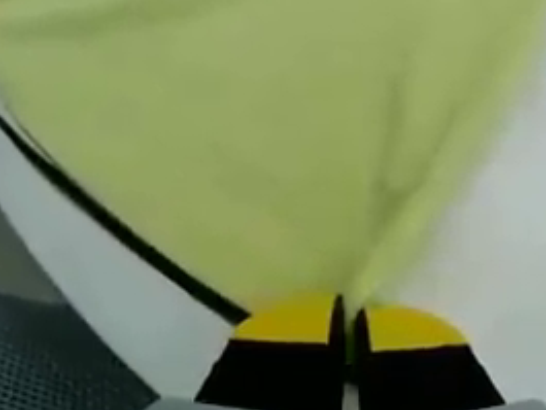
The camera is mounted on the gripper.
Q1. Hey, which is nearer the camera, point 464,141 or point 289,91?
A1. point 464,141

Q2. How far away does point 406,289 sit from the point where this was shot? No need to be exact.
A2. 12 cm

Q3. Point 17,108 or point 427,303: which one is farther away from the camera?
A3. point 17,108

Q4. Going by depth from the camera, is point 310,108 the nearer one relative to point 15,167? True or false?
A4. true

